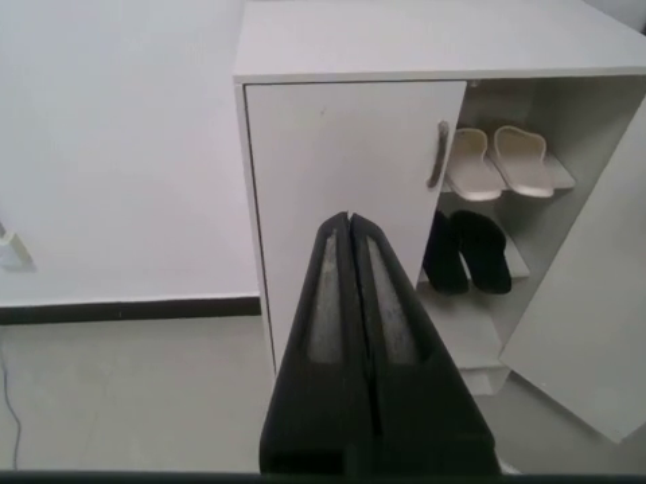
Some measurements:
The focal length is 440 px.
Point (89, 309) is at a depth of 114.9 cm.
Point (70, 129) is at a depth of 81.4 cm.
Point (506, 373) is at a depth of 103.1 cm.
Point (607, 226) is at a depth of 67.1 cm.
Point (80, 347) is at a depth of 113.9 cm.
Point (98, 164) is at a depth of 86.8 cm.
